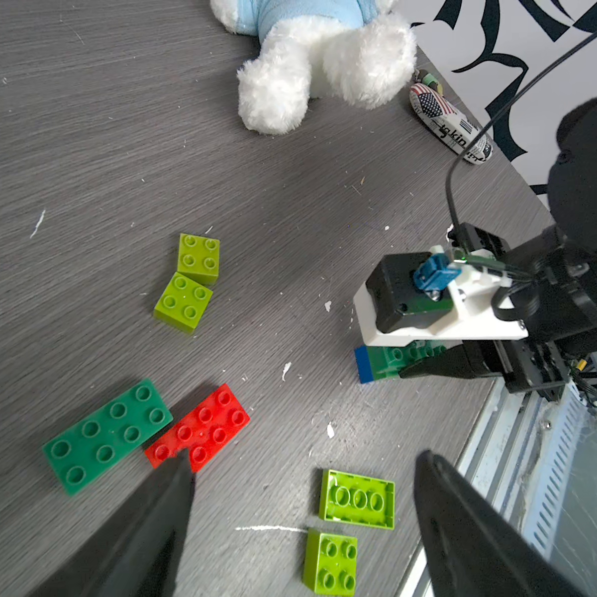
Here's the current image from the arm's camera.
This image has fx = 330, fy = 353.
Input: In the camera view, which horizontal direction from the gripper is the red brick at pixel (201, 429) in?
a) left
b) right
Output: a
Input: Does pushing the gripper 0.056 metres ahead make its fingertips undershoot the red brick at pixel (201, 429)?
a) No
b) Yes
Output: b
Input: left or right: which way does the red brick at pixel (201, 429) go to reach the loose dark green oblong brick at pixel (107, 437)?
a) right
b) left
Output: b
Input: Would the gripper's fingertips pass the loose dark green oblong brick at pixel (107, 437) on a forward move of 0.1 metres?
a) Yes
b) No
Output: a
